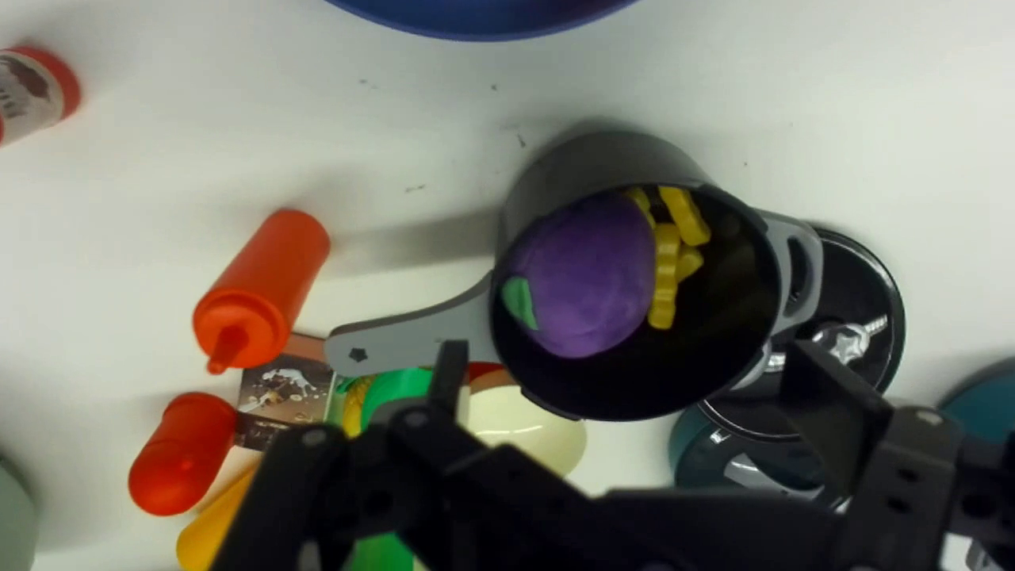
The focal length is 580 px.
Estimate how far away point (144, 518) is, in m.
0.394
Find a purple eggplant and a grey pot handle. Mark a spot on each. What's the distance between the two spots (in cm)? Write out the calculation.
Purple eggplant: pixel (590, 274), depth ≈ 22.6 cm
Grey pot handle: pixel (419, 338), depth ≈ 24.1 cm
Difference in the image plane ≈ 7.3 cm
Depth difference = 24.1 - 22.6 = 1.5 cm
Straight-line distance = √(difference in the image plane² + depth difference²) = √(7.3² + 1.5²) = 7.5 cm
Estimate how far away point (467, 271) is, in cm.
31.2
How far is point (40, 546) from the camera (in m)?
0.404
